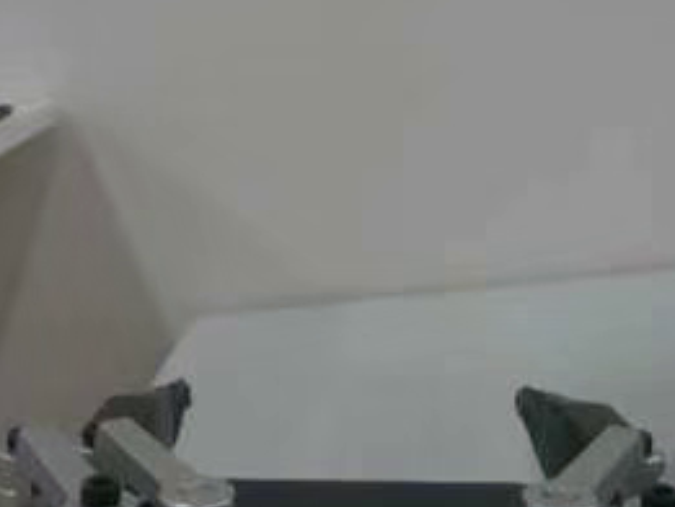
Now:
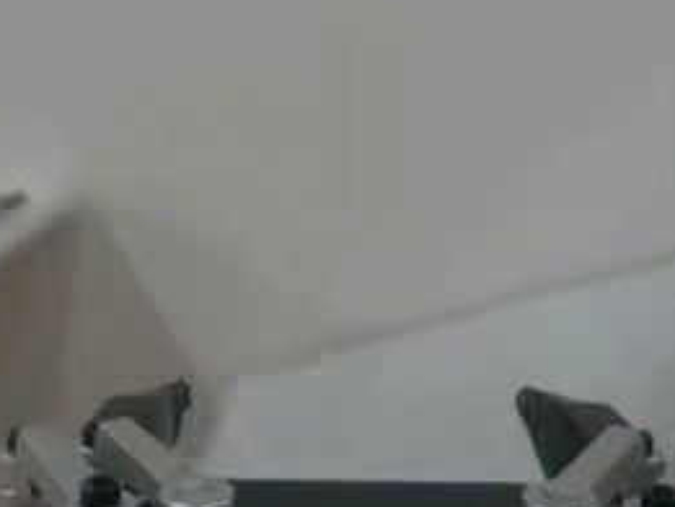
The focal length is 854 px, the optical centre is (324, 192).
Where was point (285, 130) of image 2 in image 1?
[278, 85]
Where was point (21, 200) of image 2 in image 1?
[6, 114]
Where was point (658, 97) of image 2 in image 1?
[643, 115]
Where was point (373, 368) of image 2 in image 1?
[327, 330]
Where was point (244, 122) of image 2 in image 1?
[238, 71]
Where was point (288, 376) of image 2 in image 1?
[243, 323]
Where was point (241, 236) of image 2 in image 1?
[218, 181]
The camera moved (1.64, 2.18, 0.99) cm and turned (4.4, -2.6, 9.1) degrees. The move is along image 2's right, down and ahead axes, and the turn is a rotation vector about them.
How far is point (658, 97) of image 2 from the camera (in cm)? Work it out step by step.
Match in image 1: (643, 115)
Lens distortion: small
Corrected for the turn = (643, 115) rotated by (-4.4, 2.6, -9.1) degrees = (674, 127)
Parallax in y = 127 - 97 = 30 px
Pixels from centre = 127 - 192 = -65 px
Depth = (focal length * move down - pixels from centre * move ahead) / parallax = (854 * 2.18 - (-65) * 0.99) / 30 = (1861.72 - (-64.35)) / 30 = 1926.07 / 30 = 64.2 cm
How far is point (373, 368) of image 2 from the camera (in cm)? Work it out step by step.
Match in image 1: (327, 330)
Lens distortion: small
Corrected for the turn = (327, 330) rotated by (-4.4, 2.6, -9.1) degrees = (393, 393)
Parallax in y = 393 - 368 = 25 px
Pixels from centre = 393 - 192 = 201 px
Depth = (focal length * move down - pixels from centre * move ahead) / parallax = (854 * 2.18 - 201 * 0.99) / 25 = (1861.72 - 198.99) / 25 = 1662.73 / 25 = 66.5 cm
